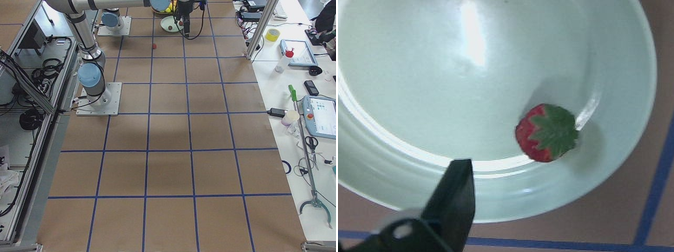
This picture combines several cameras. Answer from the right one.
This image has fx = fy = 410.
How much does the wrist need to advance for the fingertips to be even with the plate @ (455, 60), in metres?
0.061m
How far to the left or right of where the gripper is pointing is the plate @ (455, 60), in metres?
left 0.071m
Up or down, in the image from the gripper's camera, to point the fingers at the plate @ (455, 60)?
up
